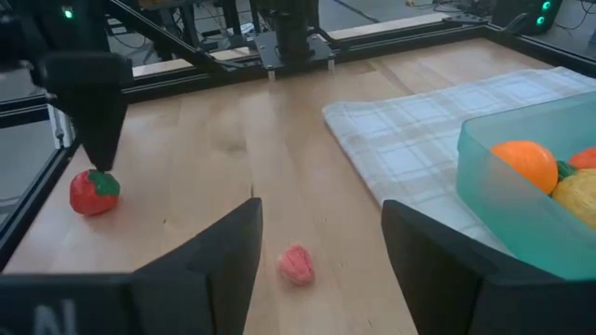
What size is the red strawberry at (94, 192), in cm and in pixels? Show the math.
Physical span ≈ 4.4 cm
Edge pixels: (94, 170), (94, 214)
Span in pixels = 214 − 170 = 44 px
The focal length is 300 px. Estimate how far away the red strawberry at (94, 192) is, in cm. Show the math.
Distance from the camera = focal length × physical span / span in pixels = 300 × 4.4 / 44 = 30.0 cm
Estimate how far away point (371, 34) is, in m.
0.597
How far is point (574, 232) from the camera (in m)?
0.165
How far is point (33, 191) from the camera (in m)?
0.348
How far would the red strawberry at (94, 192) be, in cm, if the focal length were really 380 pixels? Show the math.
Distance from the camera = focal length × physical span / span in pixels = 380 × 4.4 / 44 = 38.0 cm
